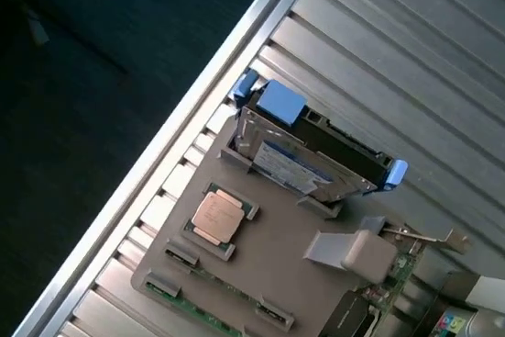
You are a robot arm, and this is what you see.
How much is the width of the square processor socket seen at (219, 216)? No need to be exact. Approx. 4 cm
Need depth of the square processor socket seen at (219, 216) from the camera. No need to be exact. Approx. 36 cm
